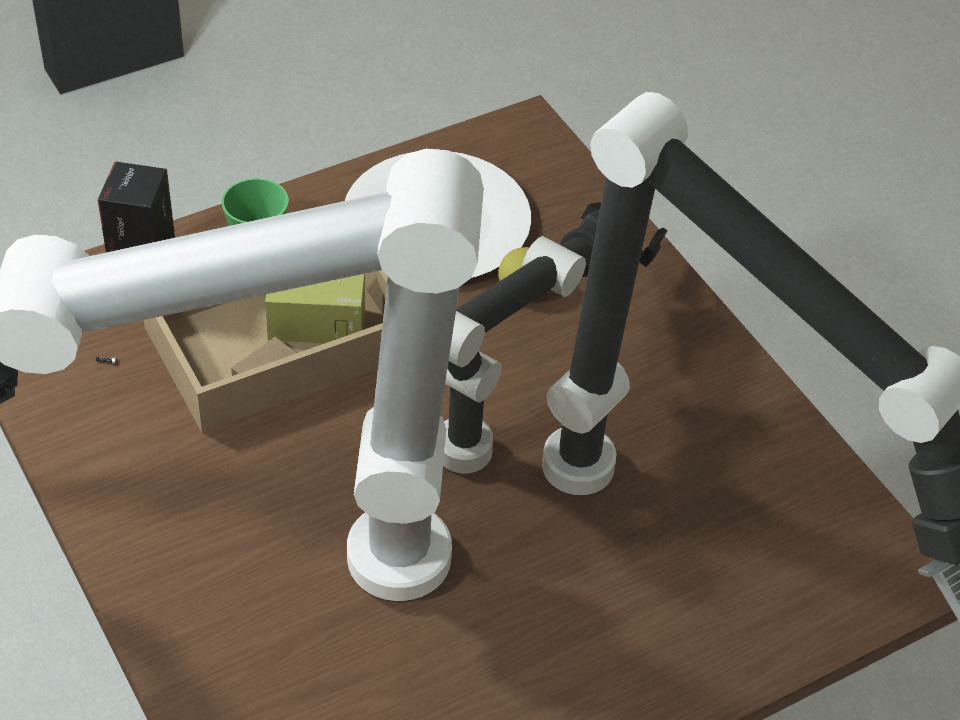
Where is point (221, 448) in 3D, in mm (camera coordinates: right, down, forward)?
(-322, 110, 2238)

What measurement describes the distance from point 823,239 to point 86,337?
6.436 ft

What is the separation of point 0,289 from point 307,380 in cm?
59.4

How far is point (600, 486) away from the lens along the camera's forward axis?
7.245 ft

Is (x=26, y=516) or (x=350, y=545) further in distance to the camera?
(x=26, y=516)

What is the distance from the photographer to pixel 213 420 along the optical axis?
2.246 m

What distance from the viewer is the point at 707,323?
2415mm

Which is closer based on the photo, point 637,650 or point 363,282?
point 637,650

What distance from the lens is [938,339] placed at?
3.666 m

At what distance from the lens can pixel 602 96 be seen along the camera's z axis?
412.8 centimetres

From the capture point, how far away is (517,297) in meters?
2.101

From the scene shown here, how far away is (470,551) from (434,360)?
1.309ft

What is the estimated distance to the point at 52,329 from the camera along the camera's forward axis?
173.7 cm

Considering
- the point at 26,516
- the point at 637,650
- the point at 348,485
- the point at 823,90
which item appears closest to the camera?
the point at 637,650

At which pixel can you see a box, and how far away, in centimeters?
(317, 311), 231.2 centimeters

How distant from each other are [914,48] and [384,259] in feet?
9.554

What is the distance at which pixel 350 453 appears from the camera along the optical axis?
7.353 ft

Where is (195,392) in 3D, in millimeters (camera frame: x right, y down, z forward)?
(-349, 40, 2204)
